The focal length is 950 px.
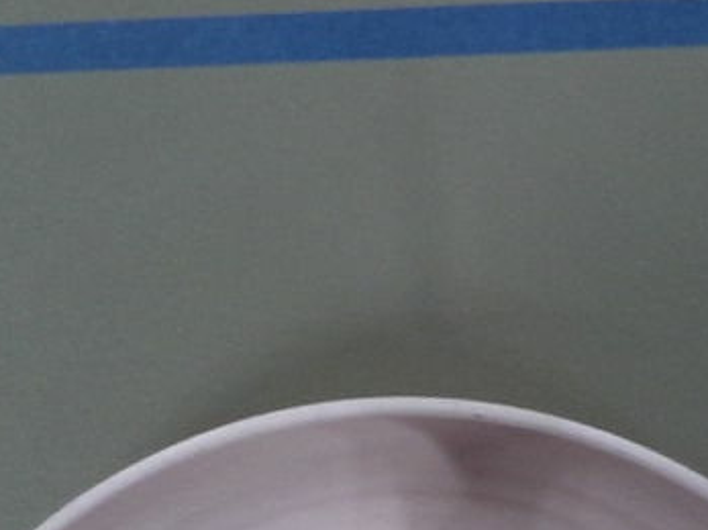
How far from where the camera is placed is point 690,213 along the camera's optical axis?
0.18m

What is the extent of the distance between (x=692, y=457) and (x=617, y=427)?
0.01m

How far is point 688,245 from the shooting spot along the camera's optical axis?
0.578 ft

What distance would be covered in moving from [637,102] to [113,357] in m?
0.11

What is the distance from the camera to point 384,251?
18.3 cm

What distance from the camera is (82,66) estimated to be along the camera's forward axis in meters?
0.19

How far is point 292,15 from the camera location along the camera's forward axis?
18.5 cm

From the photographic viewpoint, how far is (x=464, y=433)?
0.16 metres

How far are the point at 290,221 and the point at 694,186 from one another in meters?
0.08

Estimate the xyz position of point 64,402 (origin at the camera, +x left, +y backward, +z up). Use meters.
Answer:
(0.057, -0.190, -0.027)

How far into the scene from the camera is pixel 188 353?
187mm

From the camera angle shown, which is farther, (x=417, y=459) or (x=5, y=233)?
(x=5, y=233)

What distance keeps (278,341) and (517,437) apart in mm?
52

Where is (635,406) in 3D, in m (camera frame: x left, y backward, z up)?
(-0.053, -0.177, -0.027)

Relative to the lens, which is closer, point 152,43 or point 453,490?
point 453,490

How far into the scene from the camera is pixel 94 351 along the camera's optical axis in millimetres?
189

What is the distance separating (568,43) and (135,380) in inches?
4.18

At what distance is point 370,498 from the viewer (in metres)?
0.17

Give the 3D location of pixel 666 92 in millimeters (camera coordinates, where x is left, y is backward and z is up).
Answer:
(-59, -177, 33)

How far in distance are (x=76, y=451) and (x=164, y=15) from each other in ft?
0.29
